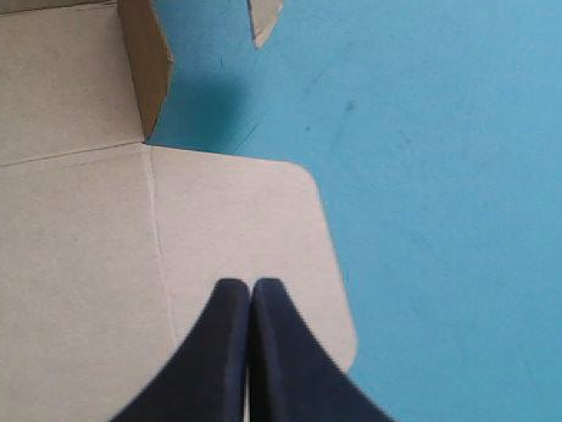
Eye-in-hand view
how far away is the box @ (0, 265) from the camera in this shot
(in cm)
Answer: Close to 32.4cm.
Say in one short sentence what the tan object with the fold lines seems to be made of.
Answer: It seems to be made of cardboard.
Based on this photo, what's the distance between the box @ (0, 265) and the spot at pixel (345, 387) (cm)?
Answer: It comes to 28.9cm.
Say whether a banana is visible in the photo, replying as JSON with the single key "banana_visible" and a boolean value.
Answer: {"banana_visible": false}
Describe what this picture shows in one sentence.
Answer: A partly visible tan cardboard box with an open flap lies on a plain blue surface, with dark gripper fingers at the bottom edge of the view.
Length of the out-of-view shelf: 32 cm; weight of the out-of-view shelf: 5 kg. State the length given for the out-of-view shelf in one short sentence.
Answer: The shelf's length is given as 32 cm.
